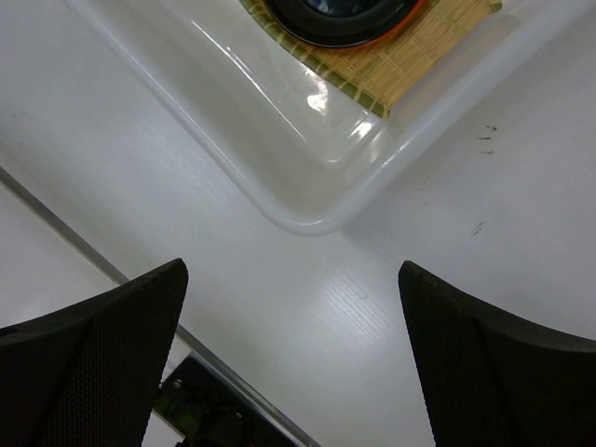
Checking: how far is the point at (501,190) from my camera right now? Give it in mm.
353 mm
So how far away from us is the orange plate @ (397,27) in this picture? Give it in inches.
11.6 in
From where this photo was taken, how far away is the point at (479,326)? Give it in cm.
8.1 cm
